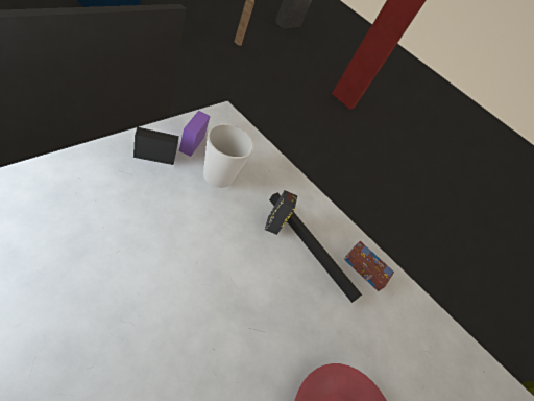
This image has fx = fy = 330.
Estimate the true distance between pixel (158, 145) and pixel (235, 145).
13 cm
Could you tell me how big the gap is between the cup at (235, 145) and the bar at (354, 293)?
8 cm
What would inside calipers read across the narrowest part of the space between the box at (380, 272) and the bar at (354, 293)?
3 cm
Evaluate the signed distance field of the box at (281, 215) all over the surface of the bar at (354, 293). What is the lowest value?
1 cm
